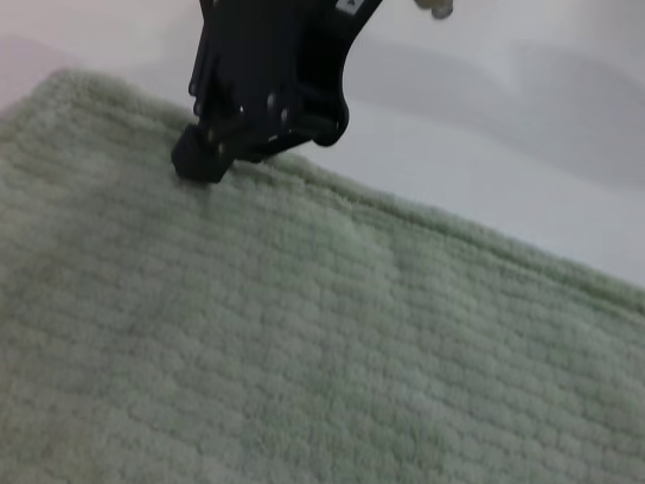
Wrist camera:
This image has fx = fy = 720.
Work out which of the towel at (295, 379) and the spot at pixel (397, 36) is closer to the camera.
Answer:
the towel at (295, 379)
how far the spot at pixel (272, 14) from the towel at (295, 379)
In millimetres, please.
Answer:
approximately 125 mm
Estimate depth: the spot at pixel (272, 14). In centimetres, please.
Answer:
approximately 24.5 cm
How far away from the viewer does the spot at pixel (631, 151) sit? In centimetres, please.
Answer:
approximately 40.9 cm
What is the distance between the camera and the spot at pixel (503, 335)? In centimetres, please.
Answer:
approximately 28.7 cm
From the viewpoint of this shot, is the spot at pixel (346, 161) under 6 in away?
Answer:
no
